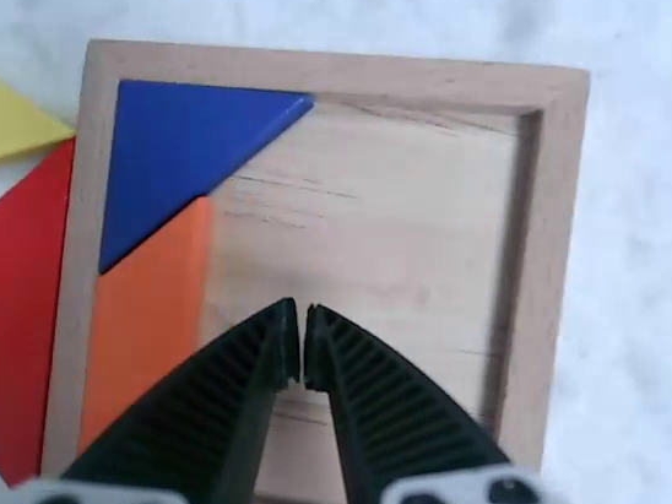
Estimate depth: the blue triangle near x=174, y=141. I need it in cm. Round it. 14 cm
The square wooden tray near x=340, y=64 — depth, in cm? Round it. 14 cm
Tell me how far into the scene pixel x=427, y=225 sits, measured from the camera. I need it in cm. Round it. 14 cm
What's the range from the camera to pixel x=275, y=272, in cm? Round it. 14 cm
